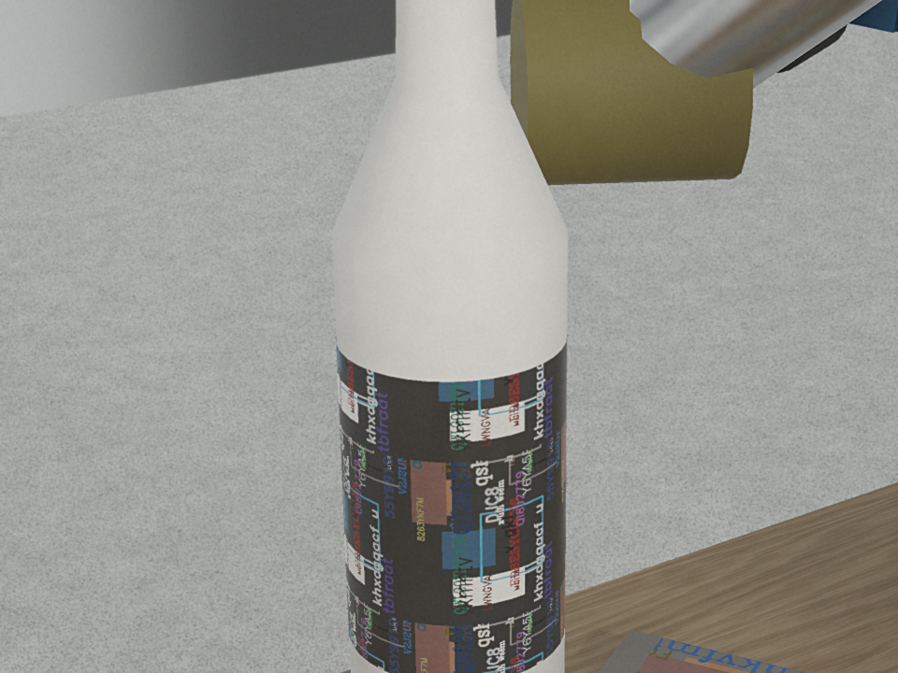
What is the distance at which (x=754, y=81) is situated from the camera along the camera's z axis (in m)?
0.732

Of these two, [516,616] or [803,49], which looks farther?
[803,49]

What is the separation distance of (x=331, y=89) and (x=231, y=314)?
164.7cm

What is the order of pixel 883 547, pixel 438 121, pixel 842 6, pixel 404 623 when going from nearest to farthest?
pixel 438 121
pixel 404 623
pixel 842 6
pixel 883 547

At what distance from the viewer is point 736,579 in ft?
2.475

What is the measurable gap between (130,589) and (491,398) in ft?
6.594

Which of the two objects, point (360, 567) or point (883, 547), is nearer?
point (360, 567)

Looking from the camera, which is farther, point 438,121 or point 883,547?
point 883,547

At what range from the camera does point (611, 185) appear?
414.0cm

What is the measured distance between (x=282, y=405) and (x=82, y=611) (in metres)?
0.690

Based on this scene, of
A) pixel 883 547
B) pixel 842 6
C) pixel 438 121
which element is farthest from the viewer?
pixel 883 547

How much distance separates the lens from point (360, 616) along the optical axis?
625mm

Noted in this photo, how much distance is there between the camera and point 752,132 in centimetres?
451.6

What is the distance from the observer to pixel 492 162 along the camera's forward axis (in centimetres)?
56.3

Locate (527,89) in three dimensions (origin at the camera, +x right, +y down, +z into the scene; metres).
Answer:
(0.030, -0.096, 0.720)

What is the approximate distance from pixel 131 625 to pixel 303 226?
1615 mm

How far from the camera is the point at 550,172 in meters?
0.742

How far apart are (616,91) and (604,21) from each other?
1.12 inches

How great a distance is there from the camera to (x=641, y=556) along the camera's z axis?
2569 millimetres

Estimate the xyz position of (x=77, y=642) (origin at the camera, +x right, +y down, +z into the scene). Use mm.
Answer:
(-480, 396, 2385)

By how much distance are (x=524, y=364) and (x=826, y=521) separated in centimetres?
27.1

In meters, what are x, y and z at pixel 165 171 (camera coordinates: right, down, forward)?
(-0.661, -0.384, 4.297)

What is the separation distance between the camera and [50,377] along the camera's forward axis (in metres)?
3.189
